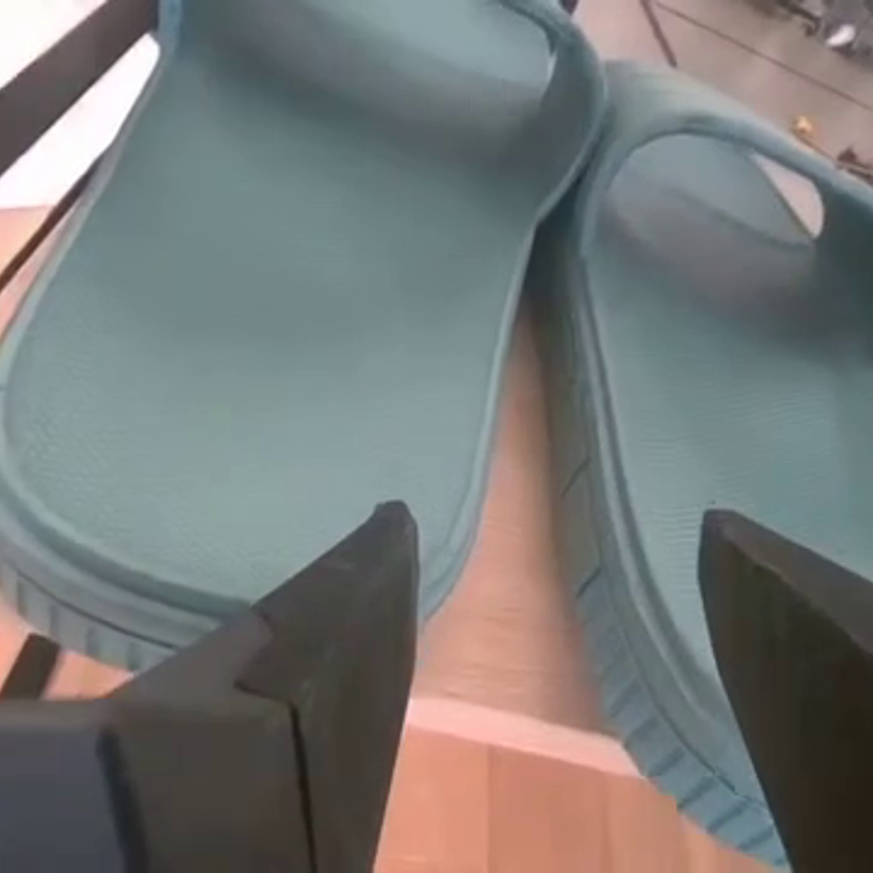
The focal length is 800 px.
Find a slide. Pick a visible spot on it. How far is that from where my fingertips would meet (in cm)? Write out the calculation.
Where the fingertips would meet: pixel (555, 566), depth ~ 10.9 cm
Slide: pixel (243, 379), depth ~ 13.7 cm
Ahead = object depth - fingertip depth = 13.7 - 10.9 = 2.8 cm
Right of the fingertips ~ -5.1 cm
Down from the fingertips ~ -2.8 cm
Straight-line distance = sqrt(ahead**2 + right**2 + down**2) = sqrt(2.8**2 + (-5.1)**2 + (-2.8)**2) = 6.5 cm
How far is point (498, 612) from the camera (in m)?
0.15
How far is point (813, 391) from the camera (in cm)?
19.8
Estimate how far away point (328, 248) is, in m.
0.17
